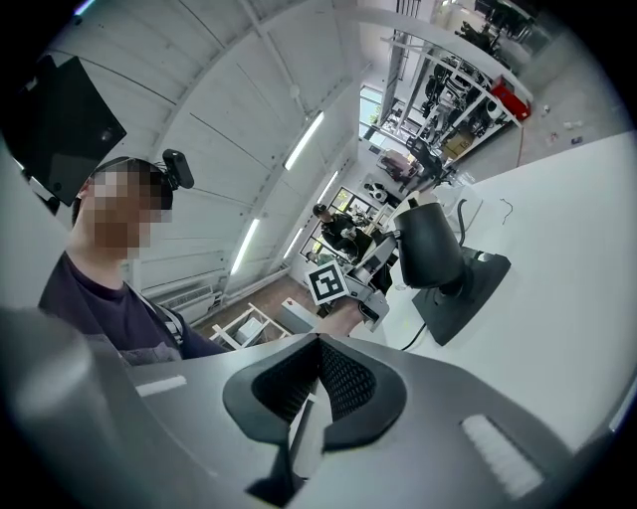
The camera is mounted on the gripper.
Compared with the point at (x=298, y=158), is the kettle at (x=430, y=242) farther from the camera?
Nope.
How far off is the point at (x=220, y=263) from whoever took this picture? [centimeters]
279.0
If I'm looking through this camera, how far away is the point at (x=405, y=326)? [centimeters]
37.3
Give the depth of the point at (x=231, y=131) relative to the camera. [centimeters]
136.2
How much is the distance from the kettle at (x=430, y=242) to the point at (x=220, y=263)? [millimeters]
3407
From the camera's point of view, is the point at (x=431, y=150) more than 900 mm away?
Yep.
